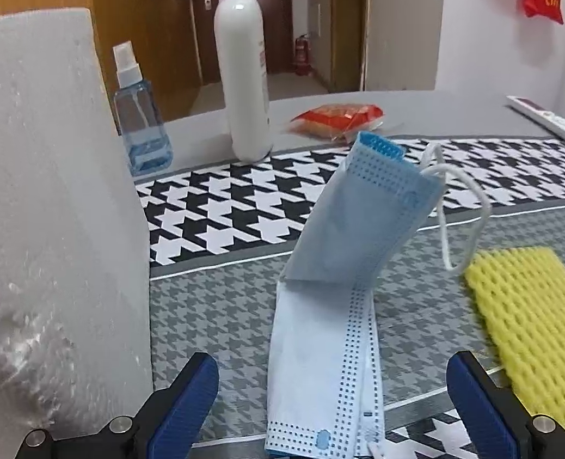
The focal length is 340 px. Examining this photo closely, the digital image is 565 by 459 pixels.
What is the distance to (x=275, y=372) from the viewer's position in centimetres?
12.8

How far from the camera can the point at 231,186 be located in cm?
26.6

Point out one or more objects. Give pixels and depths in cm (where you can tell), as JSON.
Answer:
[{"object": "blue spray bottle", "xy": [141, 114], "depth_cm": 28.2}, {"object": "yellow foam net sleeve", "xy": [541, 337]}, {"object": "white pump bottle", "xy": [242, 75], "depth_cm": 24.2}, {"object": "light blue face mask", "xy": [324, 364], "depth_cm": 13.1}, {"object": "red packet", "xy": [340, 119], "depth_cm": 30.0}, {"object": "big white foam block", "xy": [2, 212]}]

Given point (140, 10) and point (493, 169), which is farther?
point (140, 10)

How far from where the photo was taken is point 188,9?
278.9 centimetres

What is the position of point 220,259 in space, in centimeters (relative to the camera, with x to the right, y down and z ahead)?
(-3.8, 1.8, 20.3)

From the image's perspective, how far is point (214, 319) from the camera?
0.553ft

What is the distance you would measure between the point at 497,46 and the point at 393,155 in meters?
1.445

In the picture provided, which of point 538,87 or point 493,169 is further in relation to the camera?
point 538,87

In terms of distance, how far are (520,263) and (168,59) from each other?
2.479 m

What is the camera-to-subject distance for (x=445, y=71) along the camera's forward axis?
1.113m

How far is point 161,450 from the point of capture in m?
0.066

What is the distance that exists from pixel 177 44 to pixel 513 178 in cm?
276.2

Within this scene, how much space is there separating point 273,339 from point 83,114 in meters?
0.133

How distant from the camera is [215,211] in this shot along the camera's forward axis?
243mm

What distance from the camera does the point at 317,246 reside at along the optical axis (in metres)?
0.144

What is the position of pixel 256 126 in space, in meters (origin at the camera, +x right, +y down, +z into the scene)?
(-0.023, -0.087, 0.272)

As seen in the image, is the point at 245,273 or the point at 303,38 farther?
the point at 303,38
